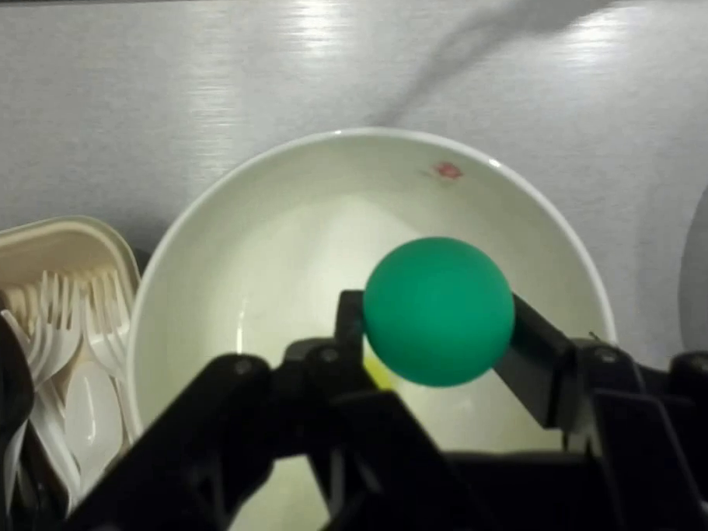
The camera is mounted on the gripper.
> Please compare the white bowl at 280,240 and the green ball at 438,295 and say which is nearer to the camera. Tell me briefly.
Looks like the green ball.
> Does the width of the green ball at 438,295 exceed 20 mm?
yes
